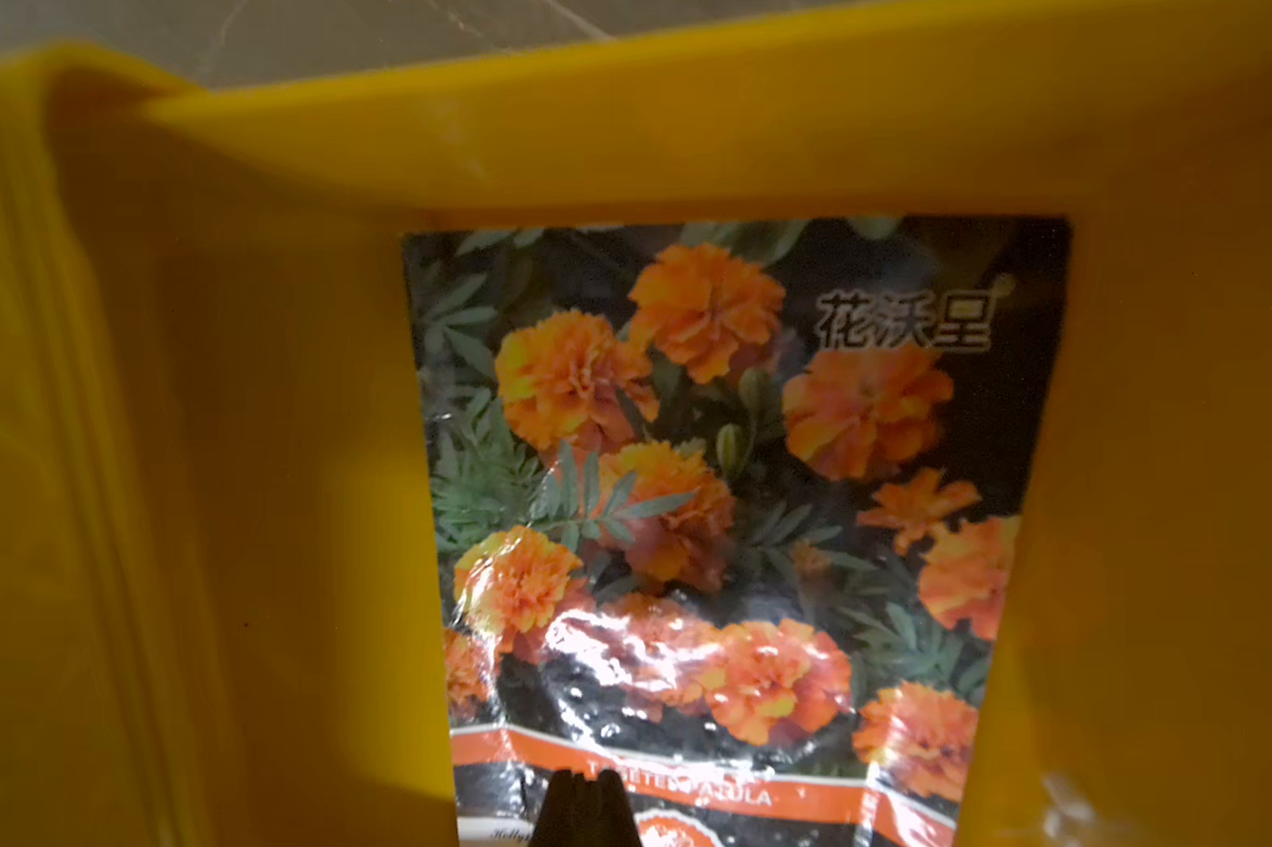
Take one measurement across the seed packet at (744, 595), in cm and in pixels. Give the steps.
True size: about 13.3 cm
Opposite edges: (443, 605), (1007, 587)
Size in pixels = sqrt((1007 - 443)^2 + (605 - 587)^2) = 564 px
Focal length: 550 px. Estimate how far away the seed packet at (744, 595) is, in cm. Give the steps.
Depth = focal length * true size / size in pixels = 550 * 13.3 / 564 = 13.0 cm
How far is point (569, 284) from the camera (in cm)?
11.8
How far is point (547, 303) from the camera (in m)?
0.120
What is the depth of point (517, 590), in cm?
13.9
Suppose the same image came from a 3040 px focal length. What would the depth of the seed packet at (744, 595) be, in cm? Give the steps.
Depth = focal length * true size / size in pixels = 3040 * 13.3 / 564 = 71.7 cm
